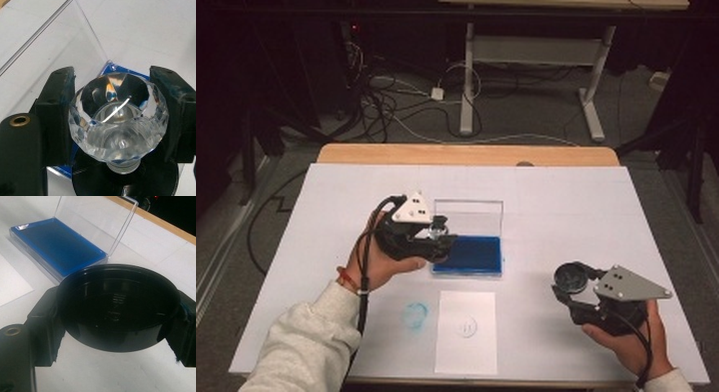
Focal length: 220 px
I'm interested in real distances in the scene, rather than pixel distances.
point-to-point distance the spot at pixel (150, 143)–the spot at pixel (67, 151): 32mm
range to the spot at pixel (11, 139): 69mm
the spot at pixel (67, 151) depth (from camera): 86mm
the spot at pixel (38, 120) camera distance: 79mm
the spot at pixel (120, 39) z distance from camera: 303mm
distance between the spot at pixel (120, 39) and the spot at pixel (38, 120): 246mm
